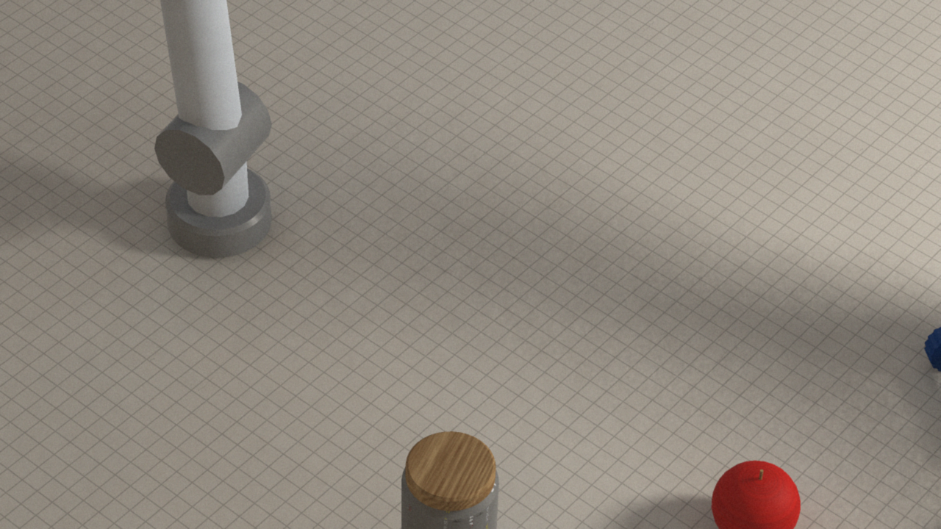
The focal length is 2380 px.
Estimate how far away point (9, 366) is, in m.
2.007
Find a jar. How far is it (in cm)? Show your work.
Location: (450, 484)
Edge pixels: (401, 480), (498, 480)
Span in pixels = 498 - 401 = 97 px
Physical span: about 7.1 cm
Distance from the camera = focal length * physical span / span in pixels = 2380 * 7.1 / 97 = 174.2 cm
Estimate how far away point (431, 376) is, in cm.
201.0
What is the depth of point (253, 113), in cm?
204.5
